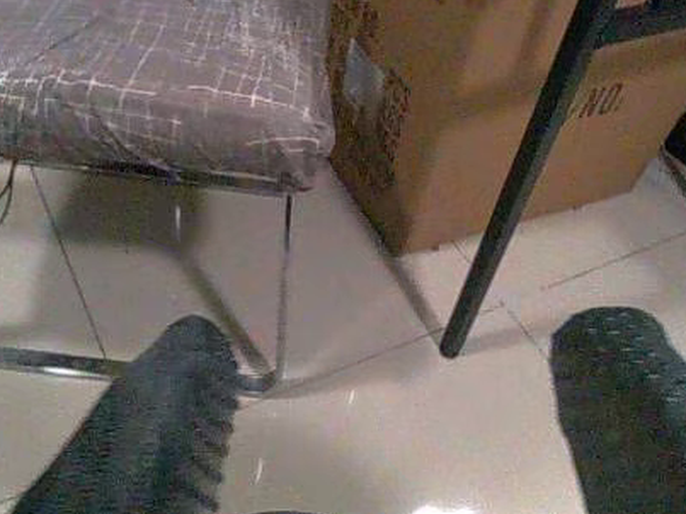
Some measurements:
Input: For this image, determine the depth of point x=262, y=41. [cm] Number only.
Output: 58.5
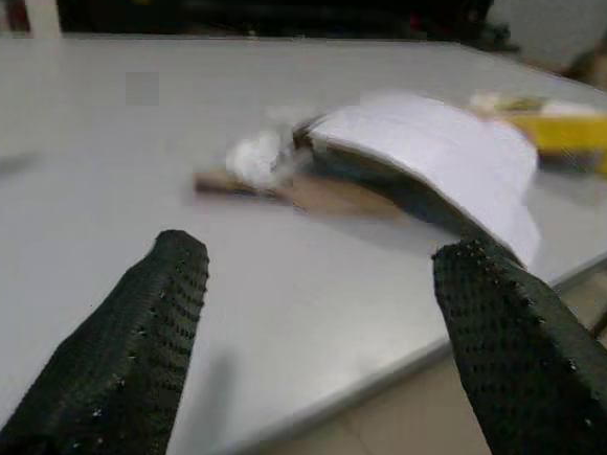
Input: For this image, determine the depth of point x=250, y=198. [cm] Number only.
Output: 30.4
